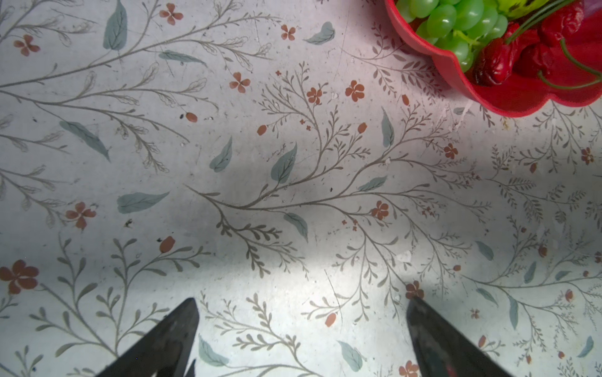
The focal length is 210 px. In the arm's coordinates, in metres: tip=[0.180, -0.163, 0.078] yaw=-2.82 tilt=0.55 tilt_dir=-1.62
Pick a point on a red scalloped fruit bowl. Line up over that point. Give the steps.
Red scalloped fruit bowl: pixel (521, 96)
Where the gripper would land: (279, 264)
Offset right in the image: about 0.182 m
Offset up in the image: about 0.121 m
Image right, in the arm's axes = (cos(yaw), sin(yaw)) = (cos(-2.82), sin(-2.82)) = (-0.949, -0.316)
Image up, in the arm's axes = (-sin(yaw), cos(yaw)) = (0.316, -0.949)
Move = offset right * image right + offset up * image up = 0.182 * (-0.949, -0.316) + 0.121 * (0.316, -0.949) = (-0.134, -0.172) m
Target = tip + move = (0.180, -0.163) + (-0.134, -0.172) = (0.046, -0.335) m
Distance to move = sqrt((-0.134)^2 + (-0.172)^2) = 0.218 m
Lined up already (within 0.02 m)? 0.218 >= 0.02, so no
